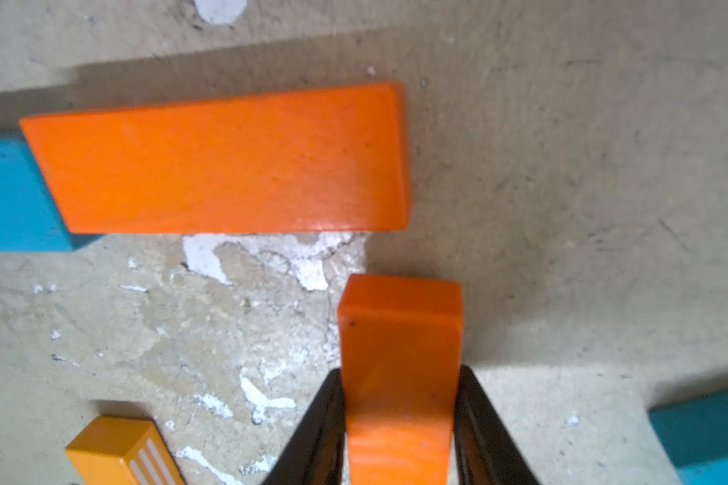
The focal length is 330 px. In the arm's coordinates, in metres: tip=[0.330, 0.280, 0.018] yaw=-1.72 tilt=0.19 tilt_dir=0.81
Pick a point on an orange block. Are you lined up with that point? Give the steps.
Orange block: at (400, 326)
Where the gripper would land: (399, 385)
Gap right in the picture ≈ 0.002 m
Gap up in the picture ≈ 0.029 m
Picture right, in the arm's axes = (cos(yaw), sin(yaw)) = (cos(-1.72), sin(-1.72)) = (-0.149, -0.989)
Picture up, in the arm's axes = (-sin(yaw), cos(yaw)) = (0.989, -0.149)
Move = gap right * picture right + gap up * picture up = 0.002 * (-0.149, -0.989) + 0.029 * (0.989, -0.149) = (0.028, -0.006) m
Goal = tip + move = (0.330, 0.280) + (0.028, -0.006) = (0.358, 0.274) m
Length of the move = sqrt(0.028^2 + (-0.006)^2) = 0.029 m
Lined up (within 0.02 m)? 0.029 >= 0.02, so no
